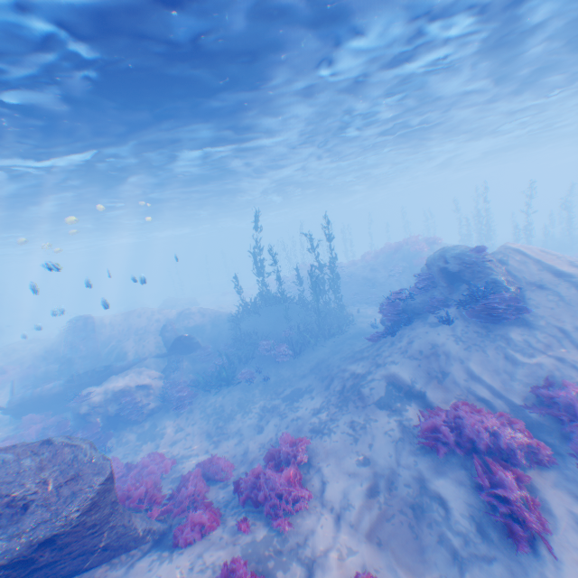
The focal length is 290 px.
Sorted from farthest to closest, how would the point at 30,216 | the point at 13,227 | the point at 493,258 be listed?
the point at 13,227
the point at 30,216
the point at 493,258

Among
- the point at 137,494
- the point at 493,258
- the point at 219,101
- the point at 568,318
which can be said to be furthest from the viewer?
the point at 219,101

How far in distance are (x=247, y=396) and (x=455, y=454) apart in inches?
402

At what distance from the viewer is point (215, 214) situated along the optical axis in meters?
45.2

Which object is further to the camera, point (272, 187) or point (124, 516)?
point (272, 187)

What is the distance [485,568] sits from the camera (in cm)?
527

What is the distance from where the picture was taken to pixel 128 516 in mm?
6996

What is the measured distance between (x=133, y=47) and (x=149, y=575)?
13277 mm

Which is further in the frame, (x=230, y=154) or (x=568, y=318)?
(x=230, y=154)

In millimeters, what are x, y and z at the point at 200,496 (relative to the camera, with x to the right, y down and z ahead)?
(-2633, 6135, 8555)

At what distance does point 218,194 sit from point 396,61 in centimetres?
2260

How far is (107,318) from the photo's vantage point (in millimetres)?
23859

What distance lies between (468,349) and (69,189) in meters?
25.2

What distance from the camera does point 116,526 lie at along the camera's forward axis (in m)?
6.68

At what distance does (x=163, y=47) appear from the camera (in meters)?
8.76

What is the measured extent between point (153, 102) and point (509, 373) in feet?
51.8

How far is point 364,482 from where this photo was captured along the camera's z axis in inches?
289

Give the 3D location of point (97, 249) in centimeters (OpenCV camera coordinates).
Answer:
(-4219, -864, 6353)

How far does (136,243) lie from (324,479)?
70.6 meters

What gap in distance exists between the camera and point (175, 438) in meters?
13.9

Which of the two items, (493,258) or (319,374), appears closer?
(493,258)

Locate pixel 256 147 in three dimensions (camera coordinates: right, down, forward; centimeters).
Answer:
(-211, -929, 1900)

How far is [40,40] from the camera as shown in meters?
7.68
